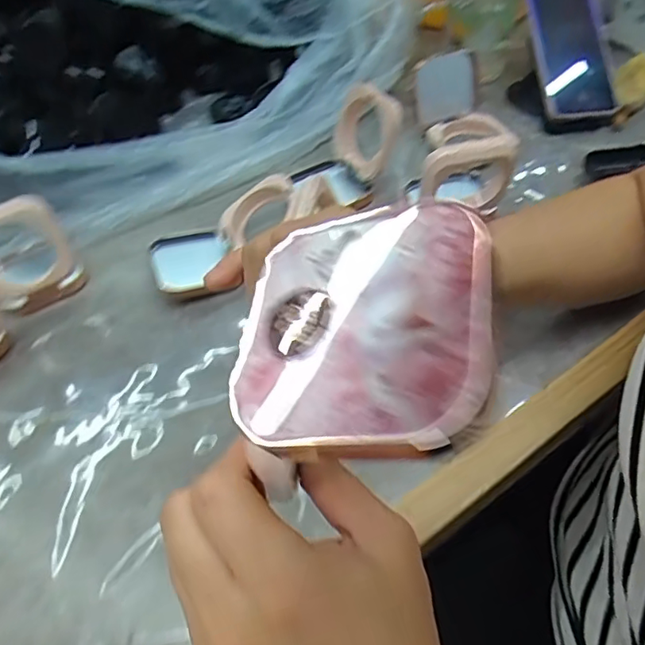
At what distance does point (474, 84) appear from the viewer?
24.80 inches

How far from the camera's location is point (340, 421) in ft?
0.482

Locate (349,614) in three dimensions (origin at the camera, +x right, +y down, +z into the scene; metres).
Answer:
(0.008, 0.091, 0.174)

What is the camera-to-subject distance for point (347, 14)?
0.631m

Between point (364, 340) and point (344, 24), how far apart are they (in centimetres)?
59.0

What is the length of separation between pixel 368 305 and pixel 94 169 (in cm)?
44.8

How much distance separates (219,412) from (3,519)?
155mm

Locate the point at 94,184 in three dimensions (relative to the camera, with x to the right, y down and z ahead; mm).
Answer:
(-216, -131, 528)

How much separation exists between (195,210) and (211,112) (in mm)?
173

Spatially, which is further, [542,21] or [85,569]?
[542,21]

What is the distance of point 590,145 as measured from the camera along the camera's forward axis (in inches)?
23.62

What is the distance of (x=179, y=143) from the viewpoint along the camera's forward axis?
53.8 cm

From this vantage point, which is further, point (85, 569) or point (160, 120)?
point (160, 120)

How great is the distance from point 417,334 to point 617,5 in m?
0.764

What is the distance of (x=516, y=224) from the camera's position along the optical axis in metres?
0.359

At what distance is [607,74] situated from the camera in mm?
600

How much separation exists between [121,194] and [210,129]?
0.107 metres

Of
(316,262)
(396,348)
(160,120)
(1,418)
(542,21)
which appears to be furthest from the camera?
(160,120)

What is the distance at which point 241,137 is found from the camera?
0.555 meters

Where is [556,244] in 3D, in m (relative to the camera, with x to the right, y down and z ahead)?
(0.149, -0.050, 0.354)

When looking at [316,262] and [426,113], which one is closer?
[316,262]

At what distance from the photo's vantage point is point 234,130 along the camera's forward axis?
1.802 ft

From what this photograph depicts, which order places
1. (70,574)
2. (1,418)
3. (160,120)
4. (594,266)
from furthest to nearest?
(160,120)
(1,418)
(594,266)
(70,574)
